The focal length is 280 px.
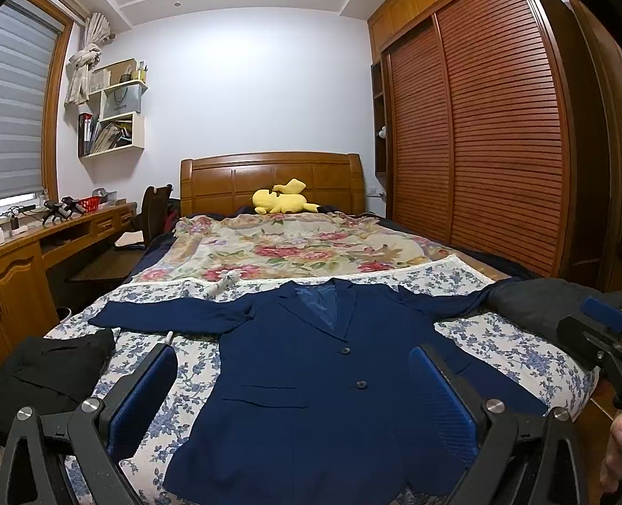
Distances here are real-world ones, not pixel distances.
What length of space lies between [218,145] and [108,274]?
1248 millimetres

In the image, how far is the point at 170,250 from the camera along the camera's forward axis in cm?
120.4

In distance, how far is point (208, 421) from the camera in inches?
11.72

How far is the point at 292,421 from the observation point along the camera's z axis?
32.0cm

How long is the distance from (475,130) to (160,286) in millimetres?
1388

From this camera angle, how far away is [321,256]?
44.19 inches

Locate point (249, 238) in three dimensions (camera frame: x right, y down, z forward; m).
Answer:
(-0.317, -0.073, 1.420)

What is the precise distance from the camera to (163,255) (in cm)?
113.3

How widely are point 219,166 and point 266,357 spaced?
1739 millimetres

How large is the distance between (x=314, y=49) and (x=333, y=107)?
567 mm

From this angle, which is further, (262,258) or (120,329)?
(262,258)

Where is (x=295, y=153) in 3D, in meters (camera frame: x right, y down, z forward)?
(-0.112, -0.749, 2.000)

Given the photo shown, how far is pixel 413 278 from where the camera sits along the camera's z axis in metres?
0.835

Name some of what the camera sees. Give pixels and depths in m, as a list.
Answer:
- bed (517,350): 0.419 m
- navy blazer (312,386): 0.394 m

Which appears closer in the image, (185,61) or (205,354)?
(205,354)

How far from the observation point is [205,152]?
74.15 inches

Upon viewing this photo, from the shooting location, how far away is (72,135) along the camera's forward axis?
130.8 cm

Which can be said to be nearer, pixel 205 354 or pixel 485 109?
pixel 205 354
